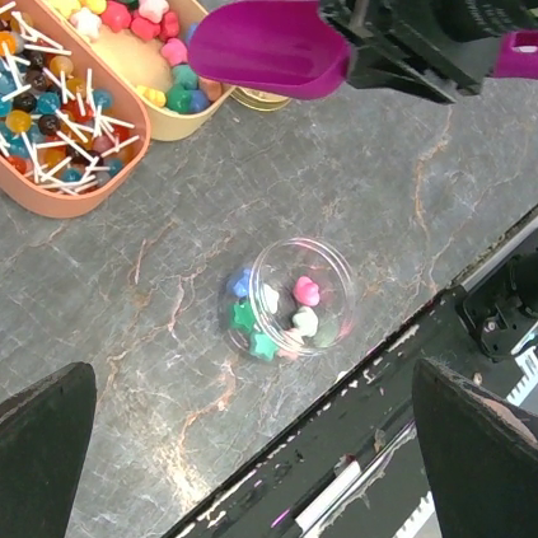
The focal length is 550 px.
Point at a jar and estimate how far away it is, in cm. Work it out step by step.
Position in the image: (295, 261)
Edge pixels: (285, 240), (296, 358)
Size in the image = sqrt((296 - 285)^2 + (358 - 240)^2) = 119 px
Real size ≈ 9.8 cm
Distance = focal length * real size / size in the image = 550 * 9.8 / 119 = 45.3 cm
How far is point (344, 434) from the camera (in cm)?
42.9
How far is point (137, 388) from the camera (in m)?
0.364
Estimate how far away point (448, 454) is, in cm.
12.1
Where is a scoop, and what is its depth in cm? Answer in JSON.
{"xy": [266, 46], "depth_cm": 36.0}
